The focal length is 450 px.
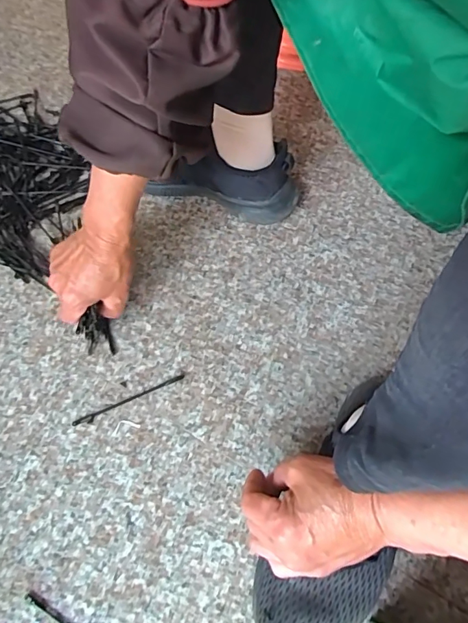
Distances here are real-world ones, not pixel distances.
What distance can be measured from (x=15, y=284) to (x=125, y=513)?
282 mm

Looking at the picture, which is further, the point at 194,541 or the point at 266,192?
the point at 266,192

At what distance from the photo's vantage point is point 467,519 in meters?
0.246

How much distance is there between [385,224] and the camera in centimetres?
58.5

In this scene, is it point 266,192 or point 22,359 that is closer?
point 22,359

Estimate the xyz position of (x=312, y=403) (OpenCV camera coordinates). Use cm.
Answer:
(8.0, 9.4, 46.7)

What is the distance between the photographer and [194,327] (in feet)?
1.652

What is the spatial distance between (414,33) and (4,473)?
18.30 inches

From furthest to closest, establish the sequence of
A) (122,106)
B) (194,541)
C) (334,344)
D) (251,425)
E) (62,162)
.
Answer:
(62,162) > (334,344) > (251,425) > (194,541) > (122,106)

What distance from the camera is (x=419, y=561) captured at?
39.9 cm

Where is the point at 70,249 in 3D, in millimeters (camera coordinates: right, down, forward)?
(-158, -60, 439)

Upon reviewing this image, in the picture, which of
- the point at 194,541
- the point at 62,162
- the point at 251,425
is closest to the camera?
the point at 194,541

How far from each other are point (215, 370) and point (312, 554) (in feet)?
0.695

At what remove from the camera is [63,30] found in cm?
74.5

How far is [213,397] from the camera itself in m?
0.466

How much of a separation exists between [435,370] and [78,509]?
0.347m

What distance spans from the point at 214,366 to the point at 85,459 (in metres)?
0.154

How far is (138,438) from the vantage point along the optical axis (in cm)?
44.3

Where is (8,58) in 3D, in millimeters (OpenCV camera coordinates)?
(-351, -394, 707)

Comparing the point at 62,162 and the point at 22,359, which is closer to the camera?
the point at 22,359

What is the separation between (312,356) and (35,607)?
1.105 feet

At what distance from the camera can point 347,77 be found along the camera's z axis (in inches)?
13.82

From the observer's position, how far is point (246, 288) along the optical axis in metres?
0.532
